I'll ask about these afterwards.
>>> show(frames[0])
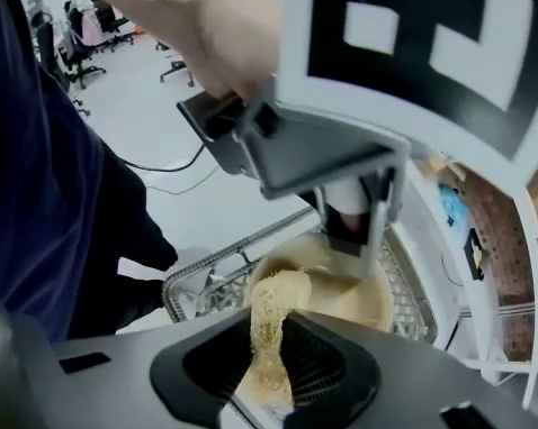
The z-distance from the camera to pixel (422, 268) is 96 cm.
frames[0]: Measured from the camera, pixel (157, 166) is 105 cm away.
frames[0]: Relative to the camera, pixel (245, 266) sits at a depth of 34 cm.
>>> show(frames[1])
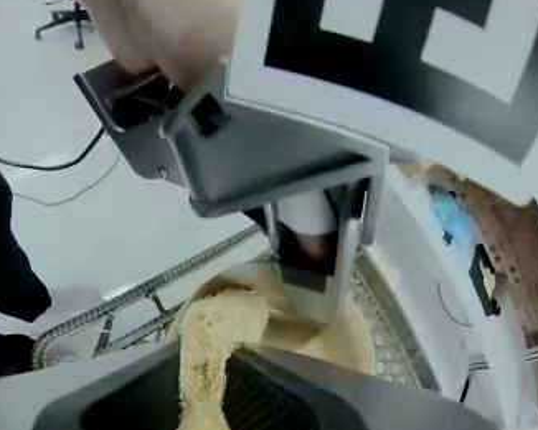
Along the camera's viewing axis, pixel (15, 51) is 90 cm out.
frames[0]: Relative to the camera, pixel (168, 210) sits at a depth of 95 cm.
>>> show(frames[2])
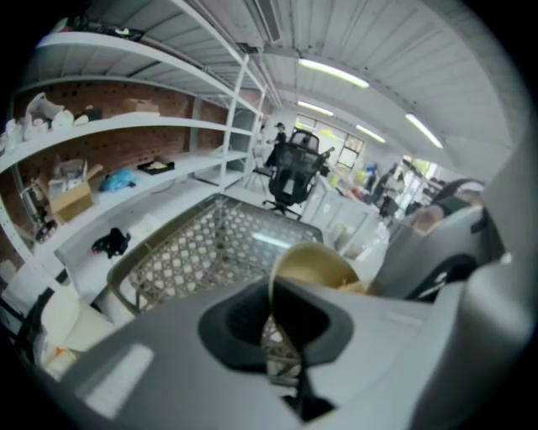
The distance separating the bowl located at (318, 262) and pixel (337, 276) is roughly 3 cm.
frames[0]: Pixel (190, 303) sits 29 cm from the camera.
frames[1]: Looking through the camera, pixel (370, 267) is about 54 cm away.
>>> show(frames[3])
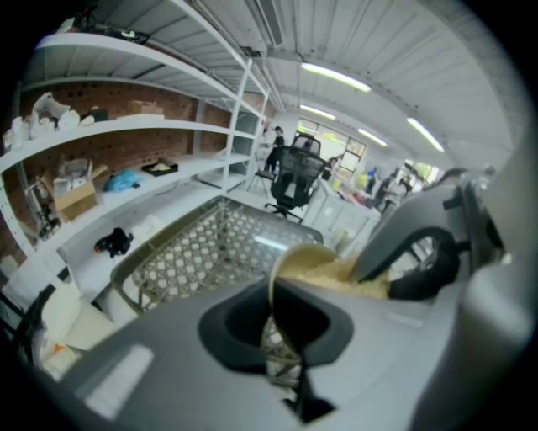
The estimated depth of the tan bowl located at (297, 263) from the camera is 13 cm.
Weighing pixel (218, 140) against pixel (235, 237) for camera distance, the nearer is pixel (235, 237).
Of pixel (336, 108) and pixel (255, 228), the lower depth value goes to pixel (255, 228).
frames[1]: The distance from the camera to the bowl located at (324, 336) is 16 cm.
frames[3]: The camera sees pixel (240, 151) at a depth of 232 cm.
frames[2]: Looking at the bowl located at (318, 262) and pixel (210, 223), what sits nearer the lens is the bowl located at (318, 262).
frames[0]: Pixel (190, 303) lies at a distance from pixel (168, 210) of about 83 cm.
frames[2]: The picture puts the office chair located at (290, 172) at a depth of 129 cm.
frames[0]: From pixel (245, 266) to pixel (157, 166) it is 111 cm.
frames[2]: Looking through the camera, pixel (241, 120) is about 201 cm away.
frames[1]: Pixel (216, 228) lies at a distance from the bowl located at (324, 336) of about 95 cm.
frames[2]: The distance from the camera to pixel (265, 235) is 50 cm.
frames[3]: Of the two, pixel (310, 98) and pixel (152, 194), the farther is pixel (310, 98).
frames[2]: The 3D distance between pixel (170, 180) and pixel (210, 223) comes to 141 cm.
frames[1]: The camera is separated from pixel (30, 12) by 106 cm.
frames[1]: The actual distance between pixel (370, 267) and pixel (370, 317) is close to 10 cm.
